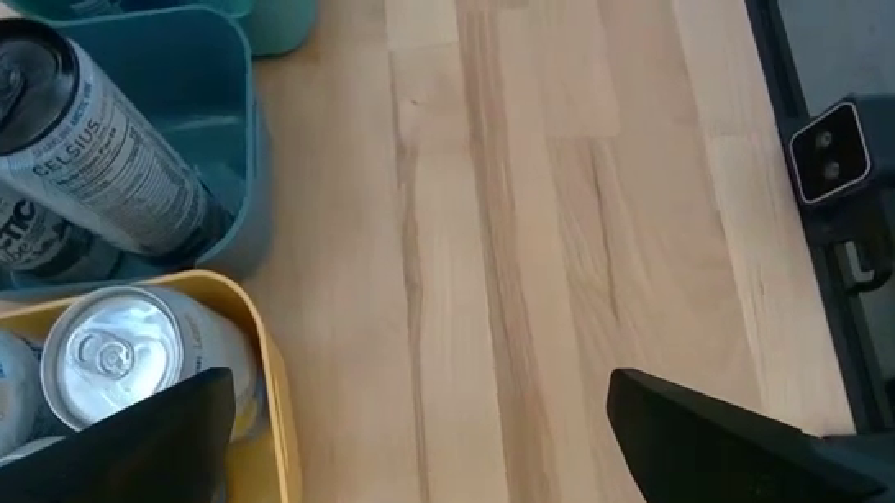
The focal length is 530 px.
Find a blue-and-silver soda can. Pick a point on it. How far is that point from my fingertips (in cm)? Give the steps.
Where the fingertips would meet: pixel (434, 393), depth ≈ 11.0 cm
Blue-and-silver soda can: pixel (31, 112), depth ≈ 18.2 cm
Ahead = object depth - fingertip depth = 18.2 - 11.0 = 7.2 cm
Right of the fingertips ≈ -13.2 cm
Down from the fingertips ≈ -8.4 cm
Straight-line distance = √(ahead² + right² + down²) = √(7.2² + (-13.2)² + (-8.4)²) = 17.2 cm
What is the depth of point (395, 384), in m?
0.303
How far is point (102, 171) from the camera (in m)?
0.205
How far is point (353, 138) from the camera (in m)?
0.341
